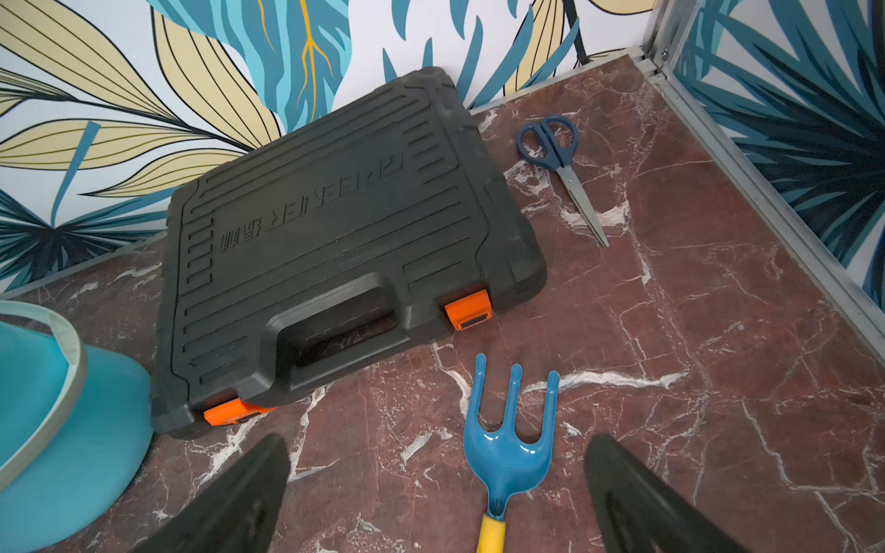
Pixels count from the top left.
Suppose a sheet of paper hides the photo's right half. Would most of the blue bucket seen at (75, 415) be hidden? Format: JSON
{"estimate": "no"}

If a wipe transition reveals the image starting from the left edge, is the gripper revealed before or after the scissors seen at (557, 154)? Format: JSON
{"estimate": "before"}

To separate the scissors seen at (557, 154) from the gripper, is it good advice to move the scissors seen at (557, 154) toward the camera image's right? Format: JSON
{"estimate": "yes"}

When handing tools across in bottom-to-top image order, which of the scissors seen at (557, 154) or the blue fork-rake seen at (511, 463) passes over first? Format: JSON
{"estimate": "the blue fork-rake"}

